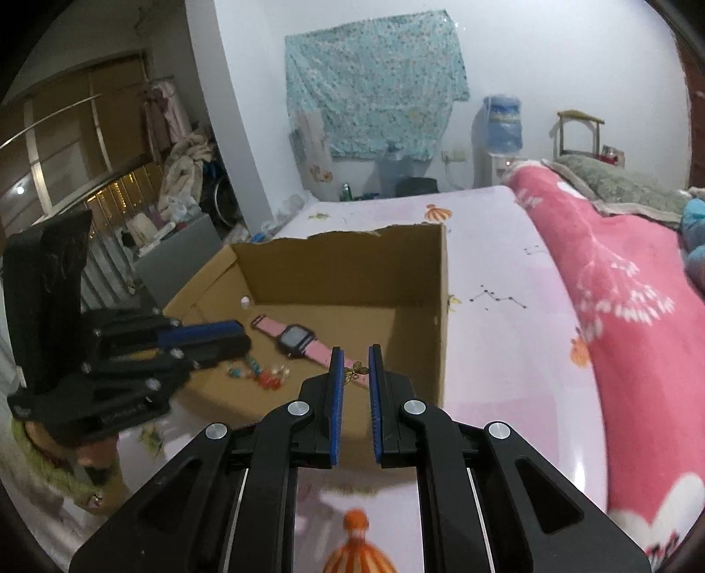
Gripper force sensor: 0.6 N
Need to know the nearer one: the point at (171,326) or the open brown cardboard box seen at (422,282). The point at (171,326)
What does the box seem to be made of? Cardboard
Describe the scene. A black gripper with blue-edged jaws reaches toward an open box holding a pink-strapped watch and some colorful beads. The box sits on a pale patterned table beside a bed with a pink cover. Another gripper is held at the left, and a blue patterned cloth hangs on the white wall behind.
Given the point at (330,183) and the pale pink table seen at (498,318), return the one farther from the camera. The point at (330,183)
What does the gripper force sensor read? 0.6 N
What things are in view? Box, watch, beads, table, bed, water jug, grippers
